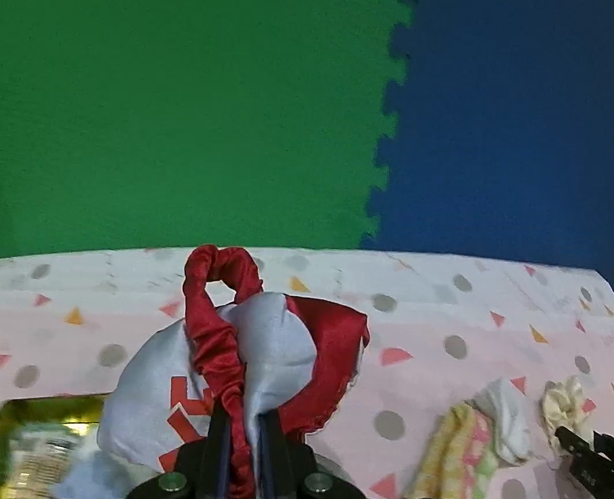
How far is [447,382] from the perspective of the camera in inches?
13.34

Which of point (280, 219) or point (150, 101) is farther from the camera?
point (280, 219)

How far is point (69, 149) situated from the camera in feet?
1.27

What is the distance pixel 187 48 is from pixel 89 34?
12.5cm

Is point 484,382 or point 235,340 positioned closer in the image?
point 235,340

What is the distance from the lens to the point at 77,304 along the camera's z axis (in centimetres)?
36.8

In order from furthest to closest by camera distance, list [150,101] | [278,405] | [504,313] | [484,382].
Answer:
[504,313], [150,101], [484,382], [278,405]

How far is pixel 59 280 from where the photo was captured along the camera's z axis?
398 millimetres

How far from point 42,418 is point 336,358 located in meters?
0.27

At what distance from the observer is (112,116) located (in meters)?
0.38

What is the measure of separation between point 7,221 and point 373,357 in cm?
56.3

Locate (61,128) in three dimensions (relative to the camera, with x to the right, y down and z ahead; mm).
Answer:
(-307, -177, 370)

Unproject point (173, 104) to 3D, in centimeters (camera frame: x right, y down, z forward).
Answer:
(-14.9, -18.0, 38.4)

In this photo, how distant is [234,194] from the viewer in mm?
454

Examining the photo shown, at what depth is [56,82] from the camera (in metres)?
0.34

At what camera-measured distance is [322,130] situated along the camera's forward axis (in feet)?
1.39

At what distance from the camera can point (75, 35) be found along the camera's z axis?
0.31 m

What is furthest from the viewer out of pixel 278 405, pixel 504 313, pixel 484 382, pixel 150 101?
pixel 504 313

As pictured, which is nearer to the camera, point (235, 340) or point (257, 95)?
point (235, 340)

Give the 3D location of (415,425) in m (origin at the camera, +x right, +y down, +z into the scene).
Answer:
(0.107, 0.157, 0.294)

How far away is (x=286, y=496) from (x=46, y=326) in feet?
1.32

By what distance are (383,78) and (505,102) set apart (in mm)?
176

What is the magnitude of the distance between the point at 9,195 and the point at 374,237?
0.55m
